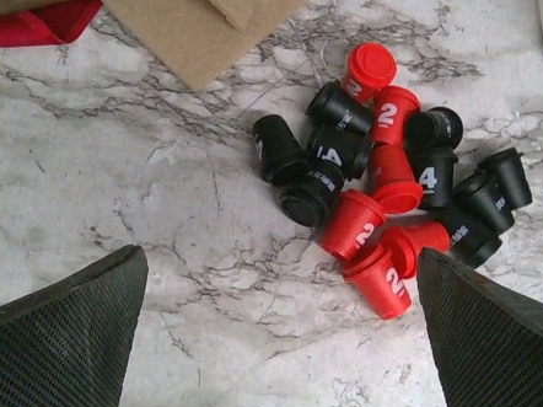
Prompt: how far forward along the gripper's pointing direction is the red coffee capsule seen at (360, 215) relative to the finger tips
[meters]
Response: 0.110

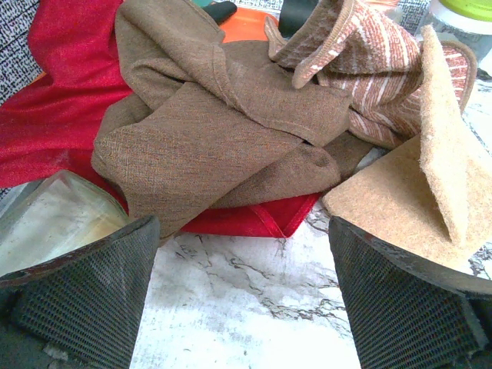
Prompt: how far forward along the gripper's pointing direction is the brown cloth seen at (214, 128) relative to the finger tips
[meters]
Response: 0.082

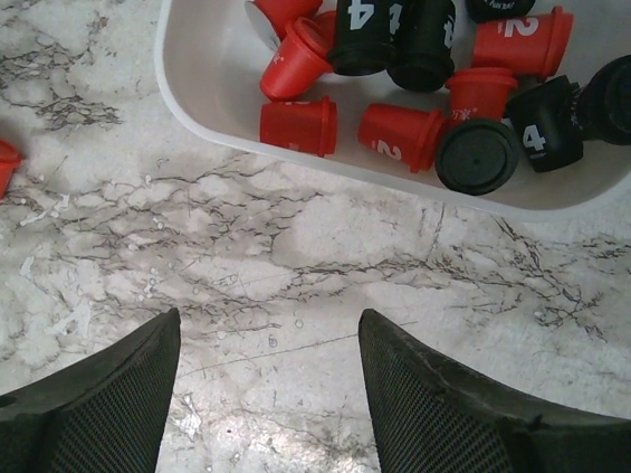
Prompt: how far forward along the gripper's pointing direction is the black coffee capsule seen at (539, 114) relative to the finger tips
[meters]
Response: 0.124

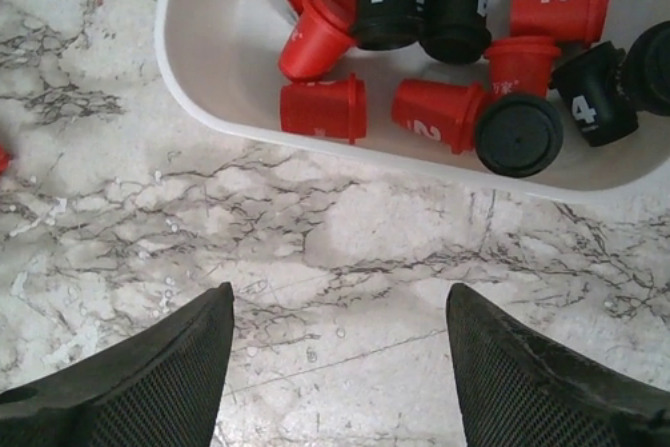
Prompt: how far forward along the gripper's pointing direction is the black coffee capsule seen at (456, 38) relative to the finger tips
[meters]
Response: 0.152

